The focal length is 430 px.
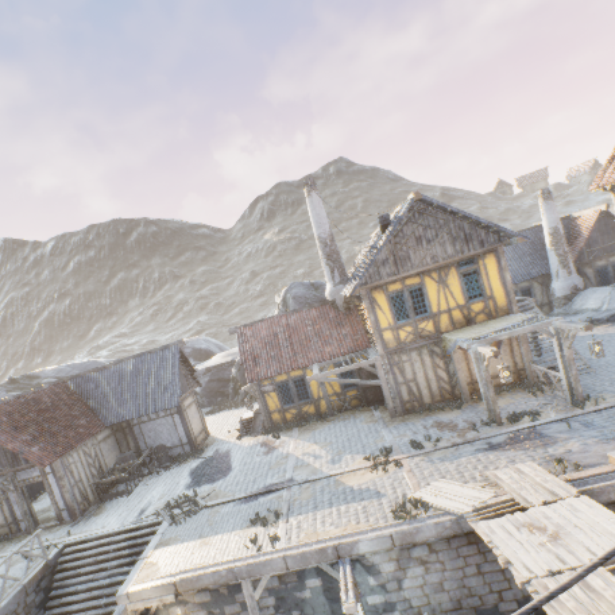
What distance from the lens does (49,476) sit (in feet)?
56.0

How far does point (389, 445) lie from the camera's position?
1594 centimetres

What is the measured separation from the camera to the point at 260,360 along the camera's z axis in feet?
74.8

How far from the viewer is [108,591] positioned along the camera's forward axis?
524 inches

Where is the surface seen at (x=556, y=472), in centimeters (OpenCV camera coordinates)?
(652, 445, 1181)

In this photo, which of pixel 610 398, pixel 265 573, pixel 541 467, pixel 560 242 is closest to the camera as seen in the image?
pixel 265 573

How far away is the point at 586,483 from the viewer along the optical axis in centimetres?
1095

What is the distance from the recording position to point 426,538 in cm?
1075

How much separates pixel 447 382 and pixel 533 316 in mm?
4261

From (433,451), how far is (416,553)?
4.55m

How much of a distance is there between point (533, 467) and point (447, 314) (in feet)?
27.2

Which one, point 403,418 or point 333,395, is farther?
point 333,395

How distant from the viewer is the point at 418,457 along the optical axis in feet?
48.5

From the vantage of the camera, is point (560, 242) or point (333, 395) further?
point (560, 242)

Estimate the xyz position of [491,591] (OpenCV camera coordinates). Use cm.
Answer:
(460, 717, 1069)

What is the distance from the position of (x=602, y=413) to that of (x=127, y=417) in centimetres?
2025

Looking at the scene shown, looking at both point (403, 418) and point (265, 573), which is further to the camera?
point (403, 418)

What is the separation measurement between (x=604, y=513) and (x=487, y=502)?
2.33 metres

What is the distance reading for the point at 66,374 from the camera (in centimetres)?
3725

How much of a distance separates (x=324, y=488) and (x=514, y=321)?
31.1ft

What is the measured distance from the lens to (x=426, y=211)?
18.8 m

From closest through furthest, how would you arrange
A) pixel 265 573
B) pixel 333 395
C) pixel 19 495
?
pixel 265 573, pixel 19 495, pixel 333 395

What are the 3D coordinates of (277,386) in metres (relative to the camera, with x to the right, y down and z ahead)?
(-1.66, 4.27, 22.51)
